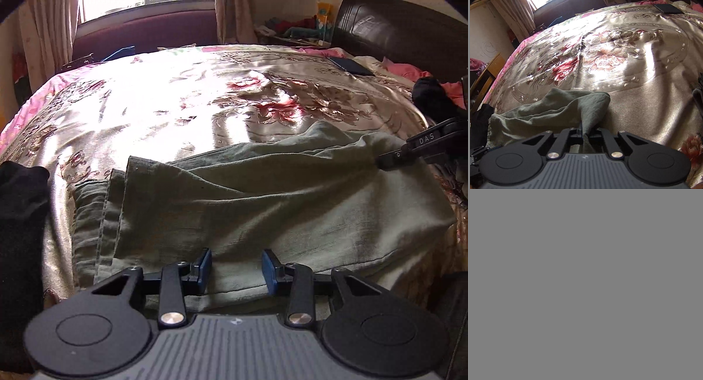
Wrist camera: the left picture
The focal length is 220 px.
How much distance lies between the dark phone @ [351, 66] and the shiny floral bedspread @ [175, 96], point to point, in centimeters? Roughly 88.5 cm in a straight line.
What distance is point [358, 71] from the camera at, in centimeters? Maybe 74.4 cm.
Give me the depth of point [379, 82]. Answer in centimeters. It's roughly 64.7 cm from the lens.
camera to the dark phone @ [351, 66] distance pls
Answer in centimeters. I'd estimate 78.3 cm.
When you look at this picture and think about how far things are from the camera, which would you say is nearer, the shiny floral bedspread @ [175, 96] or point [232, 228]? It's point [232, 228].
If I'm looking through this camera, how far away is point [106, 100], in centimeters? I'd estimate 40.1 cm.
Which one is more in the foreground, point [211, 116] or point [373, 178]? Point [373, 178].
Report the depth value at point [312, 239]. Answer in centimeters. 17.1 cm.
